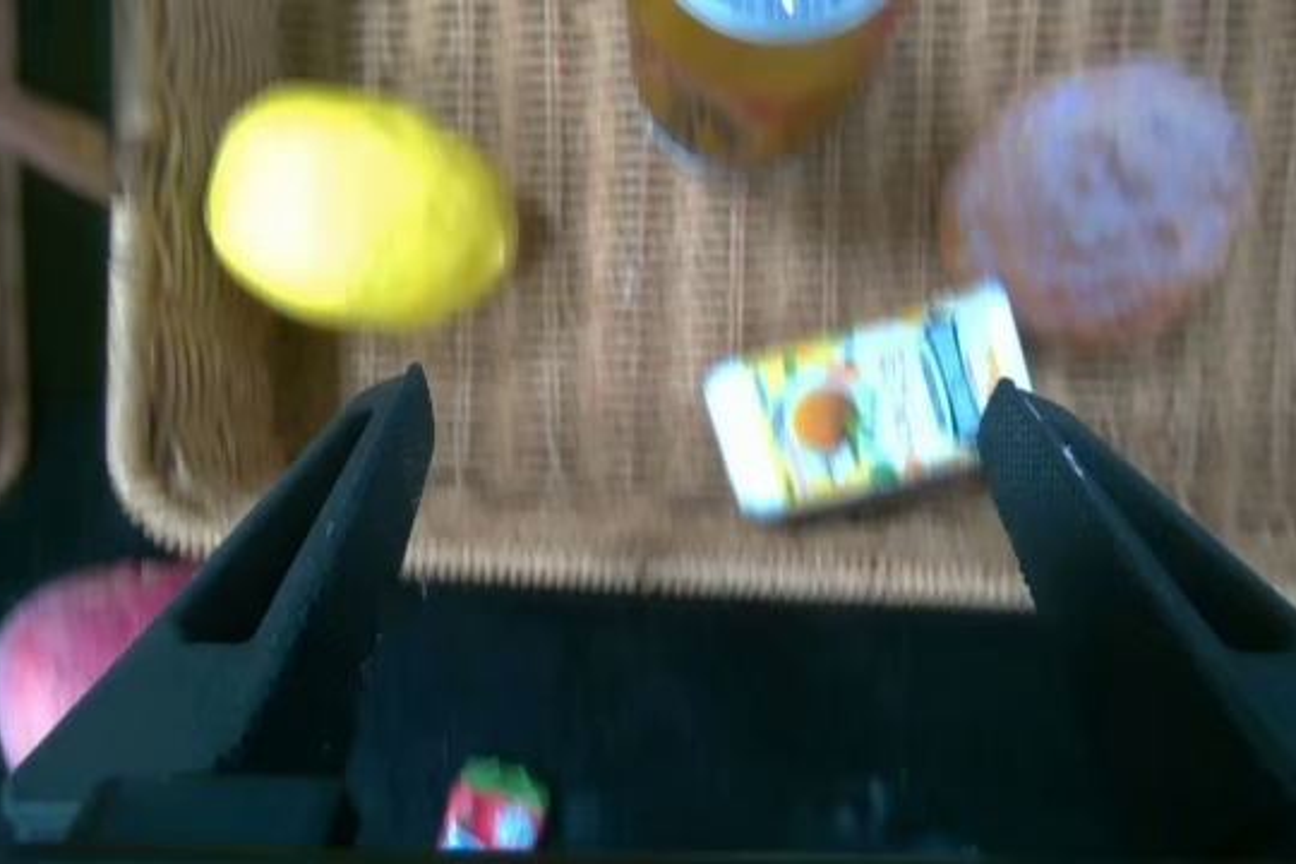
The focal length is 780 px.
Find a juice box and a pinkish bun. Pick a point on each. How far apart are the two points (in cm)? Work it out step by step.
Juice box: at (867, 402), depth ≈ 20.1 cm
Pinkish bun: at (1105, 195), depth ≈ 18.2 cm
Gap in the image plane ≈ 7.0 cm
Depth gap = 20.1 - 18.2 = 1.9 cm
Total distance = sqrt(gap in the image plane^2 + depth gap^2) = sqrt(7.0^2 + 1.9^2) = 7.3 cm
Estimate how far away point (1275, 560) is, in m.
0.225
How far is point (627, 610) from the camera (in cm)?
25.6
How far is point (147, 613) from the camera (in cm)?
20.9
